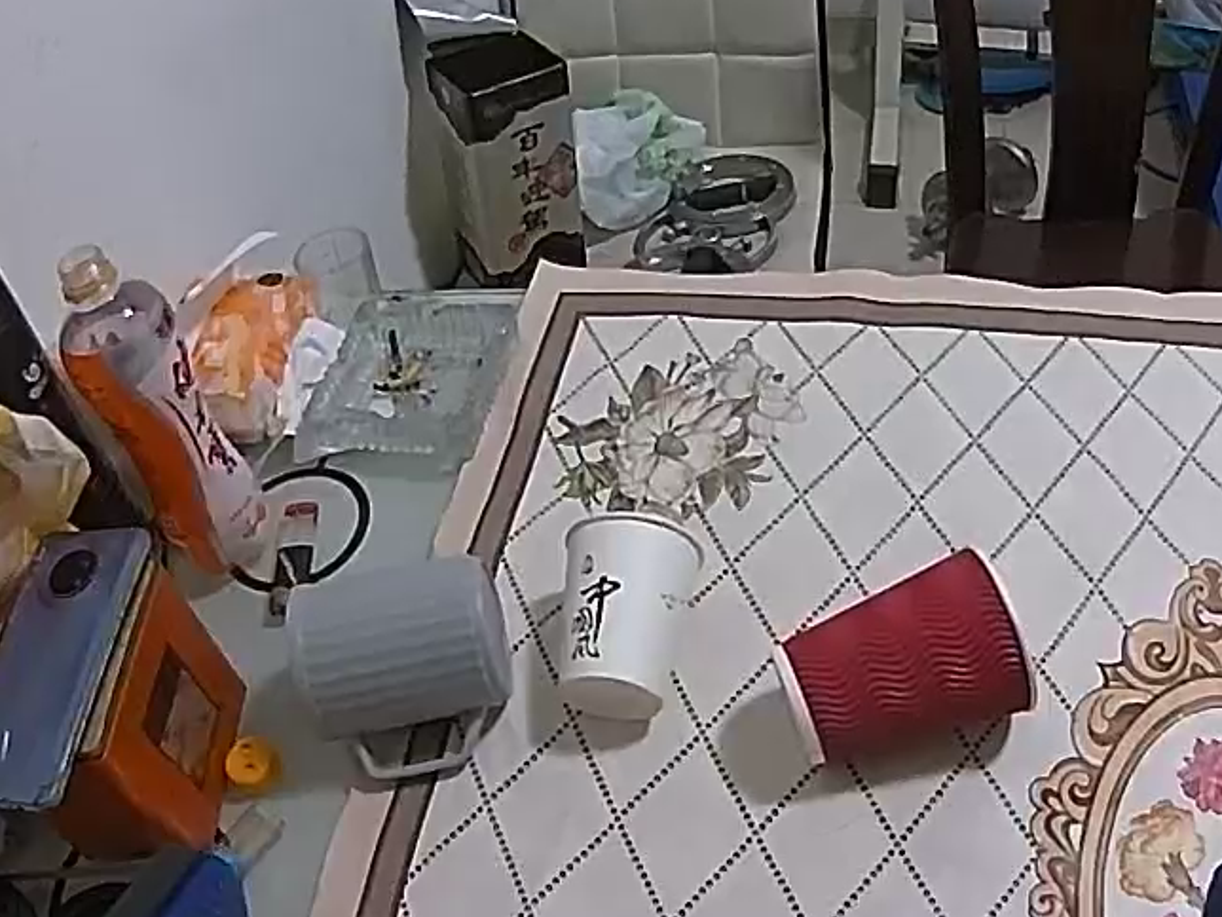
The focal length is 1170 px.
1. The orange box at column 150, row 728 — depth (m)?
0.515 m
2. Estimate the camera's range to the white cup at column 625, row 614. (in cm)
56.9 cm
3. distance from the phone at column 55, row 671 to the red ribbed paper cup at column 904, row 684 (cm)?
39.9 cm
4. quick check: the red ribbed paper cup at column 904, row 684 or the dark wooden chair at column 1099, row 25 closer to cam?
the red ribbed paper cup
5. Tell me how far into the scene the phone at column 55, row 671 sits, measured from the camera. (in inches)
19.0 in
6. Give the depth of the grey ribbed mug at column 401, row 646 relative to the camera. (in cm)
54.9 cm
